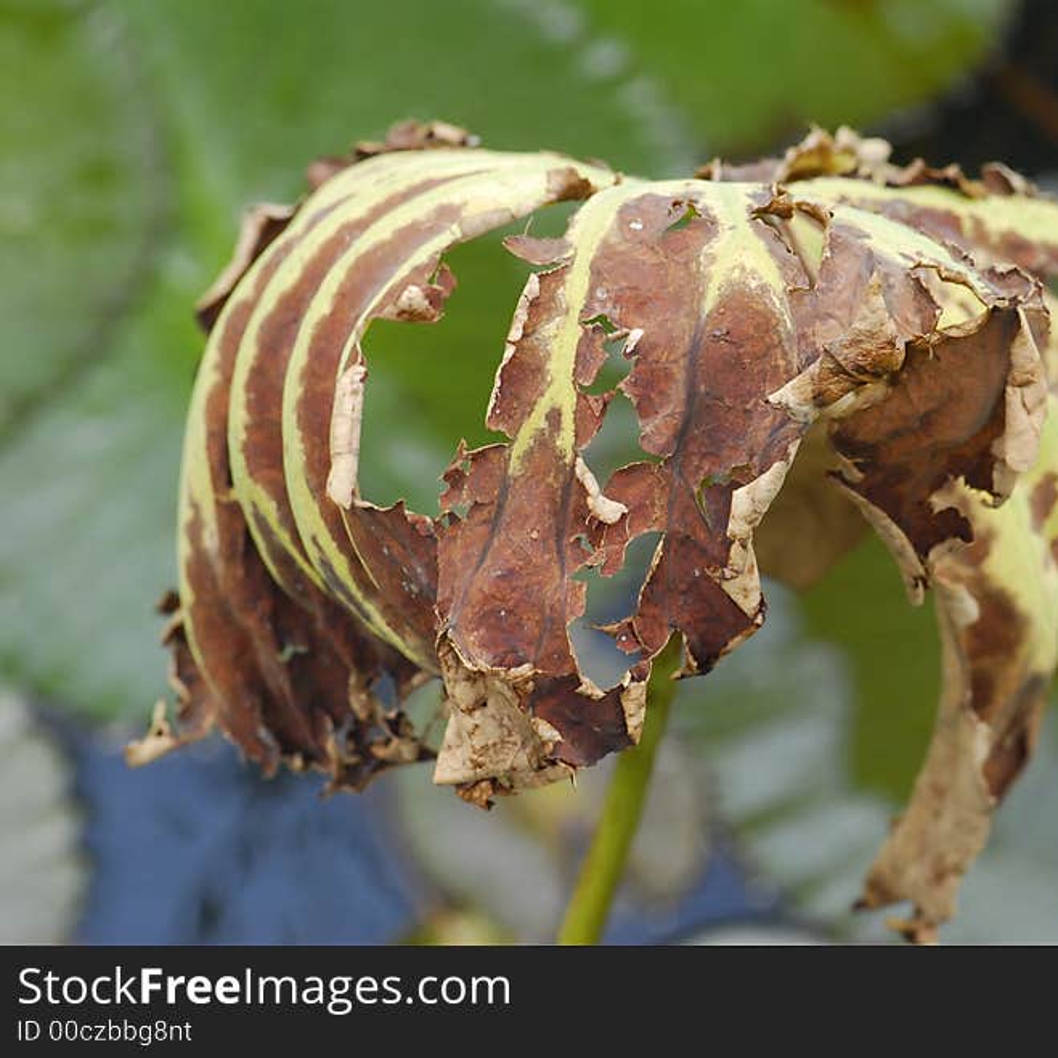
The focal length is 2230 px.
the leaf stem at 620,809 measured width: 0.008 metres
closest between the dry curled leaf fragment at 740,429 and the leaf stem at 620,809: the dry curled leaf fragment
